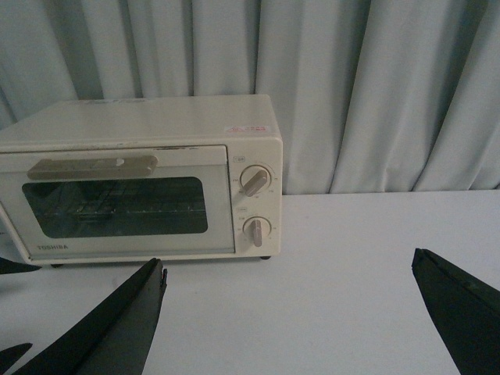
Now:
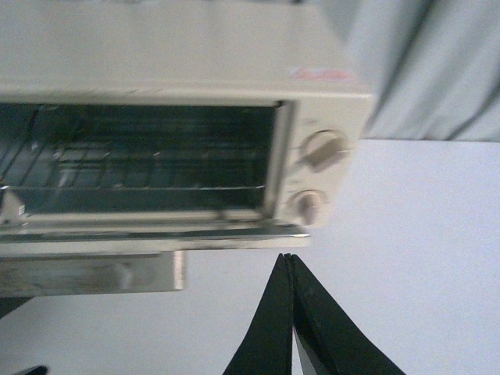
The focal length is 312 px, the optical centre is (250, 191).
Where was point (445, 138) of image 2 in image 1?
[408, 190]
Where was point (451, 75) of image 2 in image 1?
[387, 134]
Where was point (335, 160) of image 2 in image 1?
[260, 185]
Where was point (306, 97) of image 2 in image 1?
[232, 141]
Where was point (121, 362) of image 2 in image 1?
hidden
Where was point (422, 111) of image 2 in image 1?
[375, 166]
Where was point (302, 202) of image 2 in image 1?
[250, 227]
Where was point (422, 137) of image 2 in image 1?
[385, 190]
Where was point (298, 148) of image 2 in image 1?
[236, 180]
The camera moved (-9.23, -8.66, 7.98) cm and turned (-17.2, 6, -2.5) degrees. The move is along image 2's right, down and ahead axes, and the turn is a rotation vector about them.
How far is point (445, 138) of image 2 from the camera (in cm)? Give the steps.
Match in image 1: (408, 190)
Lens distortion: small
Without the rotation = (408, 190) rotated by (17.2, -6, 2.5) degrees = (376, 102)
Disparity in x = 376 - 445 = -69 px
Pixels from centre = 376 - 250 = 126 px
Depth = (focal length · move right - pixels from centre · move ahead) / disparity = (312 · (-9.23) - 126 · 7.98) / (-69) = (-2879.76 - 1005.48) / (-69) = -3885.24 / (-69) = 56.3 cm
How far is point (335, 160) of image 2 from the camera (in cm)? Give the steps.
Match in image 1: (260, 185)
Lens distortion: small
Without the rotation = (260, 185) rotated by (17.2, -6, 2.5) degrees = (229, 87)
Disparity in x = 229 - 335 = -106 px
Pixels from centre = 229 - 250 = -21 px
Depth = (focal length · move right - pixels from centre · move ahead) / disparity = (312 · (-9.23) - (-21) · 7.98) / (-106) = (-2879.76 - (-167.58)) / (-106) = -2712.18 / (-106) = 25.6 cm
